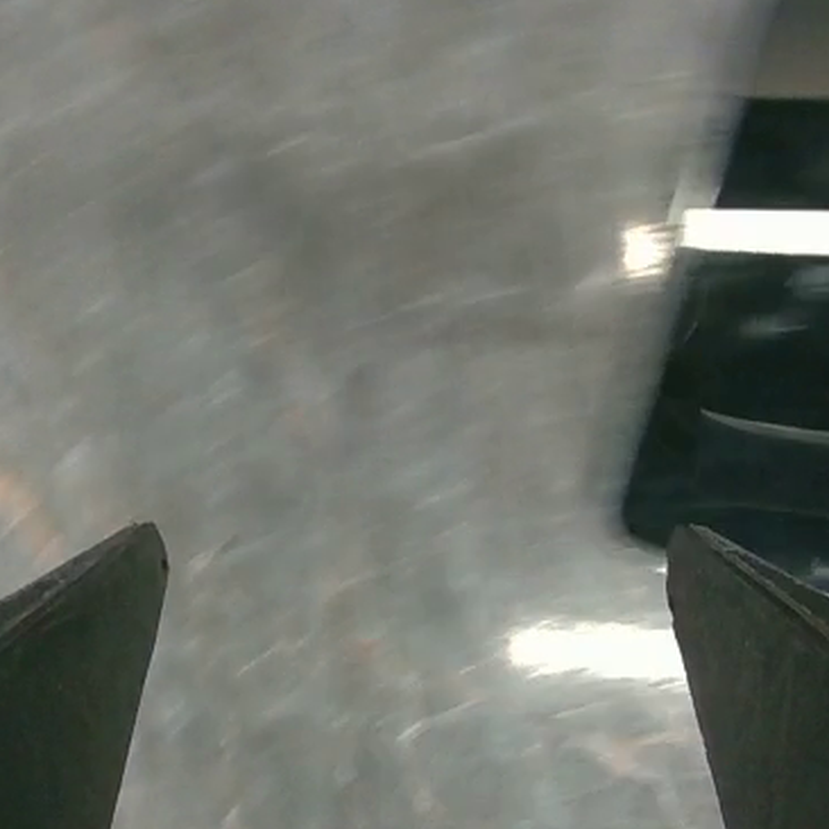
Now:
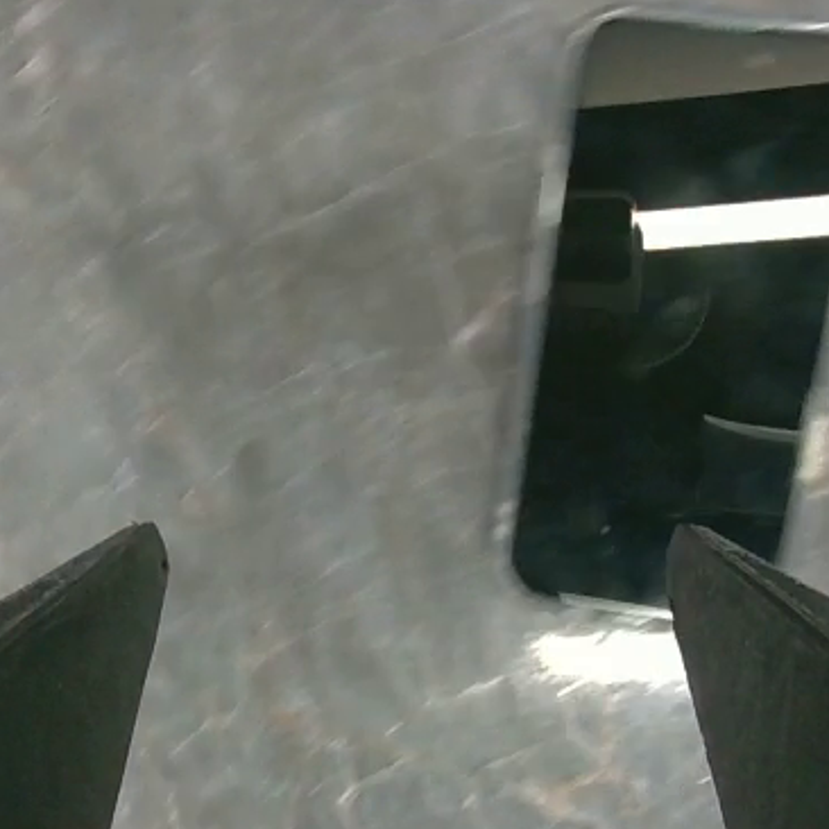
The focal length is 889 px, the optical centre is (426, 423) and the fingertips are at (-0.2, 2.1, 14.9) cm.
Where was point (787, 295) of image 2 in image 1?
out of view
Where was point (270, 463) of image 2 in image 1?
[378, 390]
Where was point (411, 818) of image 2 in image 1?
[470, 761]
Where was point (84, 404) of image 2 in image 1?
[190, 312]
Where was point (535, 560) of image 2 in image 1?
[652, 512]
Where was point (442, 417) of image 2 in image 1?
[564, 361]
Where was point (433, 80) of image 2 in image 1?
[600, 17]
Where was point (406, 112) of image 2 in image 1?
[567, 46]
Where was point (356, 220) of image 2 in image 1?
[501, 152]
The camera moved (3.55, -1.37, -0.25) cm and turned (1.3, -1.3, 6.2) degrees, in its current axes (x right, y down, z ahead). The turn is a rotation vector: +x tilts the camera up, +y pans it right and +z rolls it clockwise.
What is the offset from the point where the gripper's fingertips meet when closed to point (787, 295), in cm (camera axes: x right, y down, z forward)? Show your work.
In image 1: out of view, so can't triangulate
Depth by eye ≈ 21.9 cm
Right of the camera = (x - centre x) · depth / focal length = (787 - 426) · 21.9 / 889 = 8.9 cm
Down from the camera = (y - centre y) · depth / focal length = (295 - 423) · 21.9 / 889 = -3.2 cm
From the fingertips = (right, down, depth) - fingertips = (8.9, -3.2, 21.9) - (-0.2, 2.1, 14.9) = (9.1, -5.3, 7.0) cm
Between the fingers? no
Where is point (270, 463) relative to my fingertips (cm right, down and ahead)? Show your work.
In image 1: (378, 390)
Lens distortion: small
Corrected for the turn = (378, 390) rotated by (-1.3, 1.3, -6.2) degrees = (396, 414)
Shift in x = 396 - 270 = 126 px
Pixels from centre = 396 - 426 = -30 px
Depth = (focal length · move right - pixels from centre · move ahead) / shift = (889 · 3.55 - (-30) · (-0.25)) / 126 = (3155.95 - 7.5) / 126 = 3148.45 / 126 = 25.0 cm
Right of the camera = (x - centre x) · depth / focal length = (270 - 426) · 25.0 / 889 = -4.4 cm
Down from the camera = (y - centre y) · depth / focal length = (463 - 423) · 25.0 / 889 = 1.1 cm
From the fingertips = (right, down, depth) - fingertips = (-4.4, 1.1, 25.0) - (-0.2, 2.1, 14.9) = (-4.2, -1.0, 10.1) cm
Between the fingers? no
